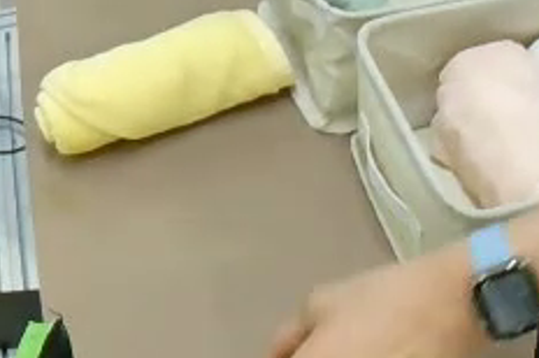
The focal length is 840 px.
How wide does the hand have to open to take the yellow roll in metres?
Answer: 0.082
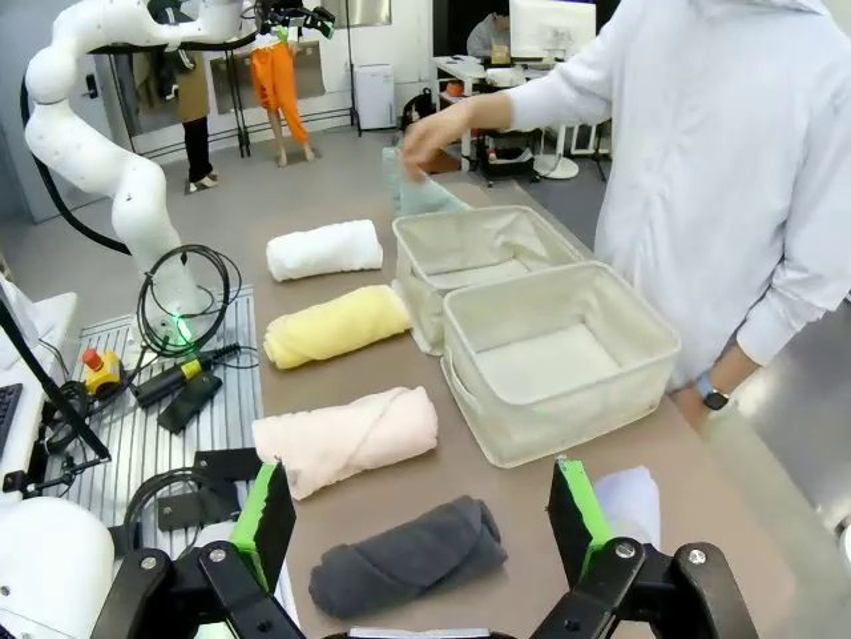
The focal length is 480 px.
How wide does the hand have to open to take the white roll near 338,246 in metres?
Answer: 0.089
